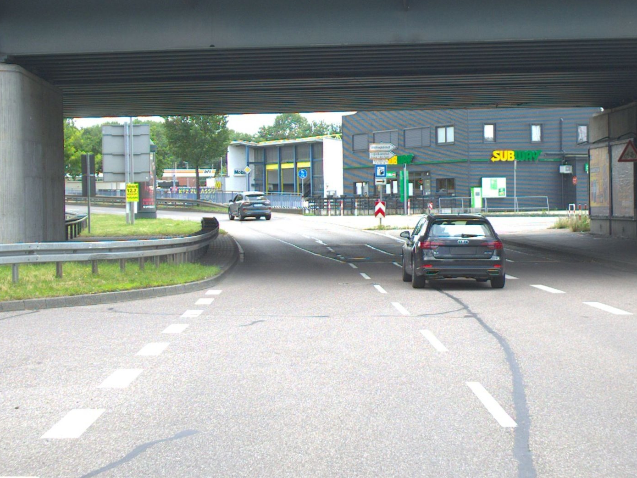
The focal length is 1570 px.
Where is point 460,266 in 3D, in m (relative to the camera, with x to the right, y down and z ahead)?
(2.60, 0.51, 28.90)

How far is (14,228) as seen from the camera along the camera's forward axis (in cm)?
3680

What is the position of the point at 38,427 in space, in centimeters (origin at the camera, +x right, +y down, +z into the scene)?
(-199, 133, 1121)

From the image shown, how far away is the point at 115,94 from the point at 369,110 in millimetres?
14051

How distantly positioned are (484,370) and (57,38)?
79.2ft

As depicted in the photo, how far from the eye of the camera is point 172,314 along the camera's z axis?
23598mm

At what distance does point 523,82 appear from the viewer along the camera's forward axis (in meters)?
48.2

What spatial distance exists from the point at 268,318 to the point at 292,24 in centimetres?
1534

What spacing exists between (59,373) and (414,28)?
22.7m

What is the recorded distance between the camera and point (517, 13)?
3608 cm

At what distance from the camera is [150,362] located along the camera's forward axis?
633 inches

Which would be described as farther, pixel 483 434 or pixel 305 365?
pixel 305 365

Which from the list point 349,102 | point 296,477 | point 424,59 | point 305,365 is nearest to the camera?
point 296,477

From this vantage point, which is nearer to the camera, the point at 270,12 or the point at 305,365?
the point at 305,365

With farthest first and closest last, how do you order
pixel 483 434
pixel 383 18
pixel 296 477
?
pixel 383 18 → pixel 483 434 → pixel 296 477

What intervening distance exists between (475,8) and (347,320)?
617 inches

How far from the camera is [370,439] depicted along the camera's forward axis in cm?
1070

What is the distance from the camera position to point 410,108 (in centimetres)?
6019

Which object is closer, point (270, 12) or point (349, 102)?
point (270, 12)

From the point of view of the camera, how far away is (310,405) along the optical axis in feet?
41.1

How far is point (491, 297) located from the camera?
2808 cm

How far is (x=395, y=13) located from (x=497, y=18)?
7.76 ft

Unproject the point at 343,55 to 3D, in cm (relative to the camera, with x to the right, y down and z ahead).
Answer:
(61, -445, 3845)
